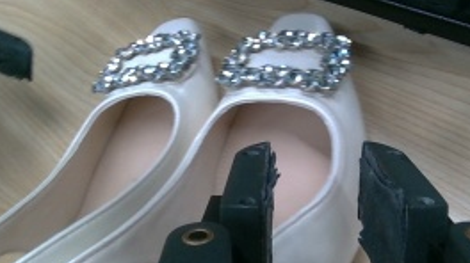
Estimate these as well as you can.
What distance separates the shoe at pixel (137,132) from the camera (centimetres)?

Its depth is about 20.4 centimetres.

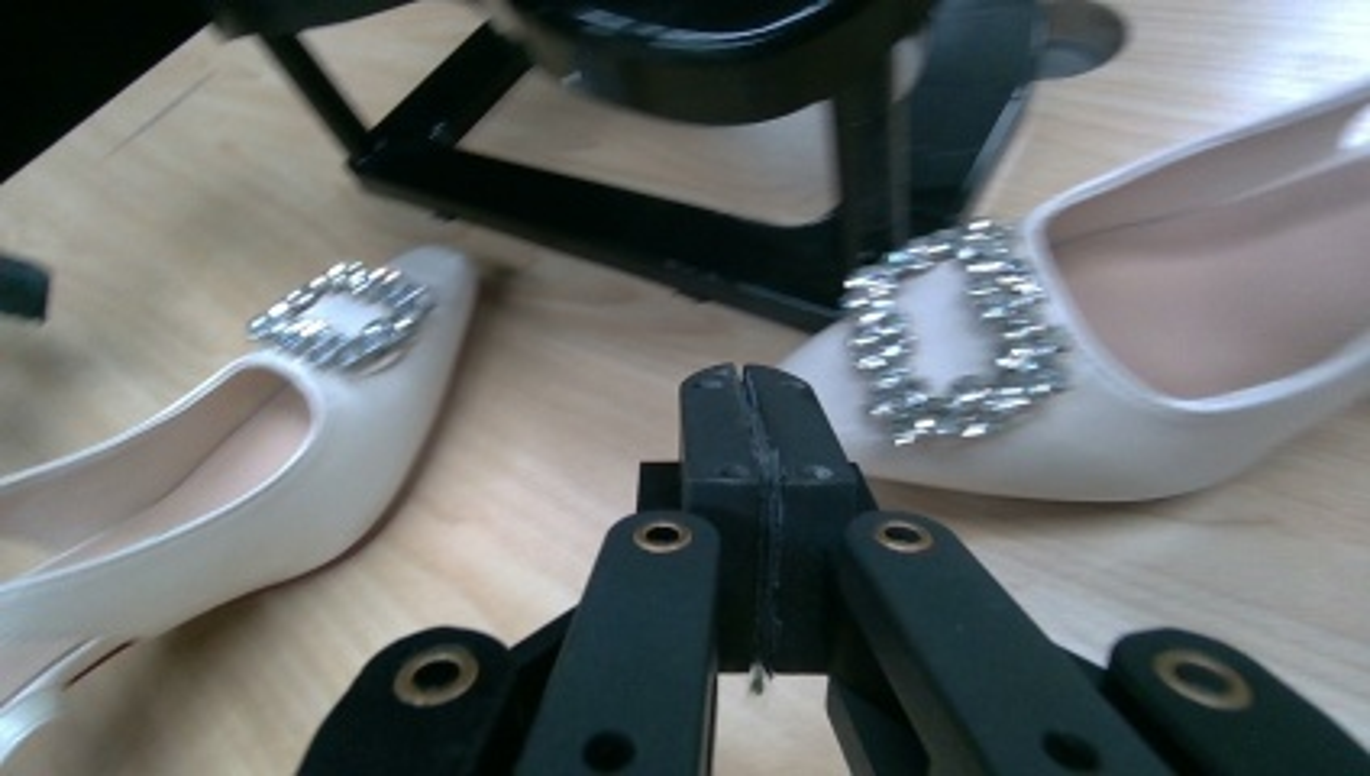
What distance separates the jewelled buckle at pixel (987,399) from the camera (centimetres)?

Its depth is about 14.3 centimetres.

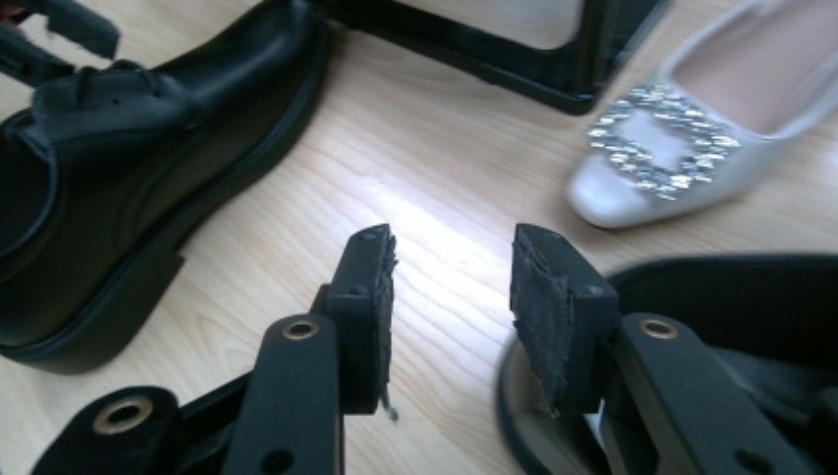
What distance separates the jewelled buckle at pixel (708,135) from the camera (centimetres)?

Its depth is about 19.2 centimetres.

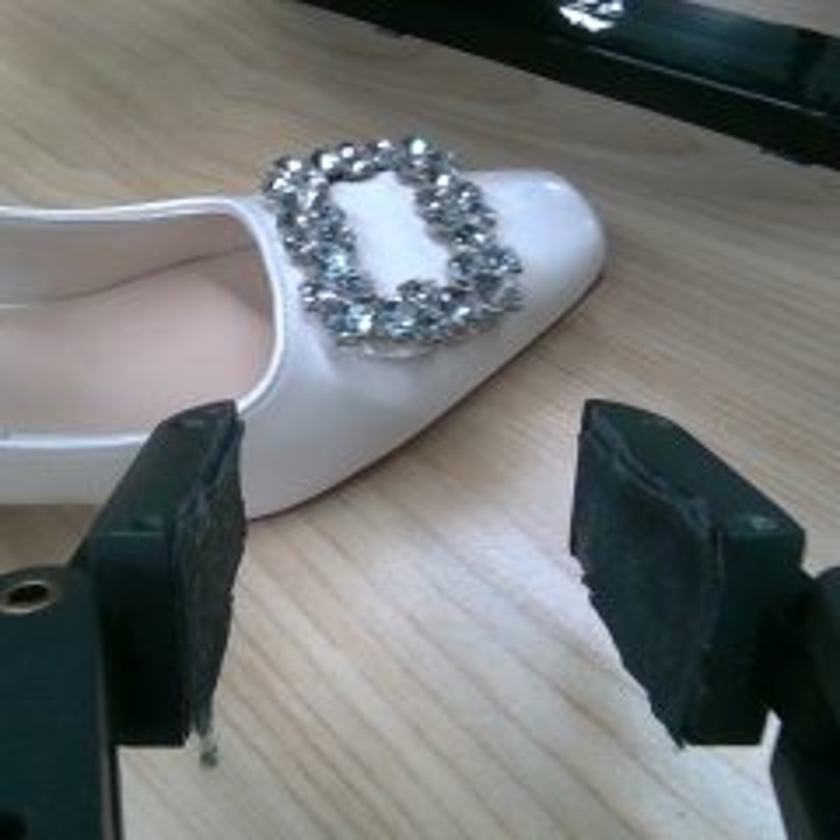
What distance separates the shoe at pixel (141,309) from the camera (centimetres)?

Its depth is about 19.6 centimetres.

